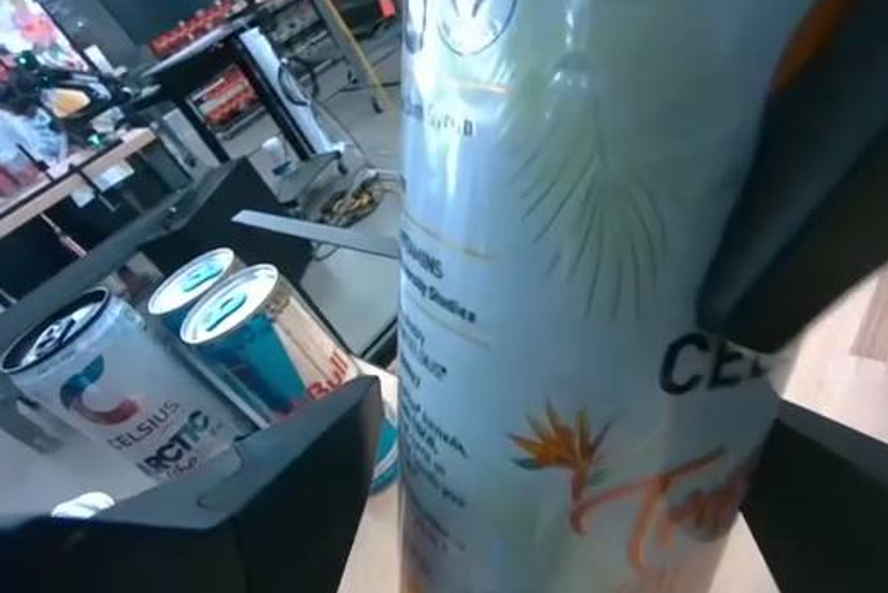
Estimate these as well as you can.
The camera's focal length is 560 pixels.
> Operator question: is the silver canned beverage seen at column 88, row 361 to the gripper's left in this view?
yes
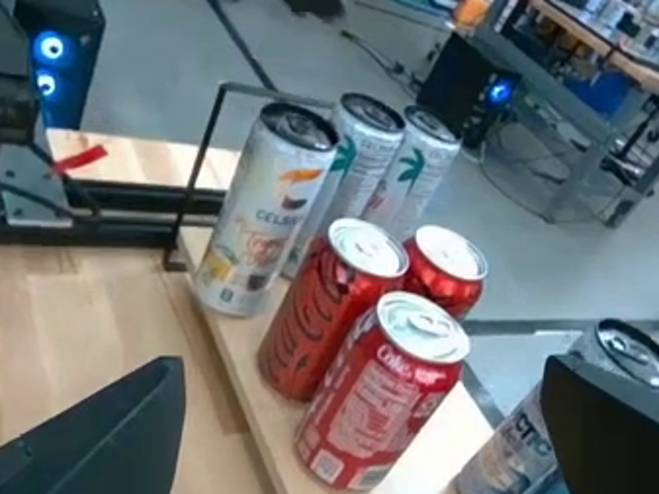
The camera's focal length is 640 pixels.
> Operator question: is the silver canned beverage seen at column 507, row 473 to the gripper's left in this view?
no
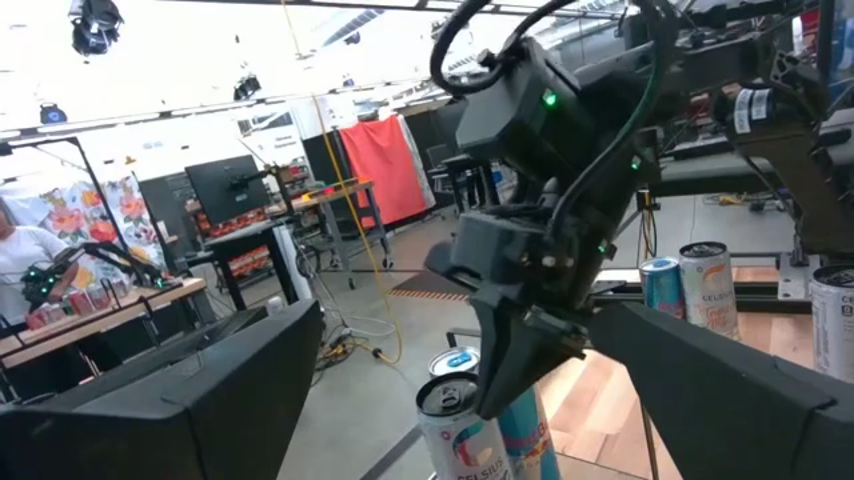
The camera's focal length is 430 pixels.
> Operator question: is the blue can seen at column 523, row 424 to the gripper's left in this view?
no
